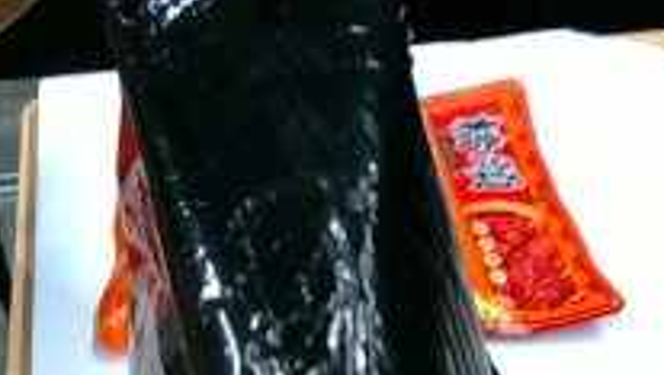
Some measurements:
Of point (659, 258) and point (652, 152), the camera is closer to point (659, 258).
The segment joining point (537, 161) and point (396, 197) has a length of thirty-eight centimetres.
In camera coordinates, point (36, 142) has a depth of forty-two centimetres.
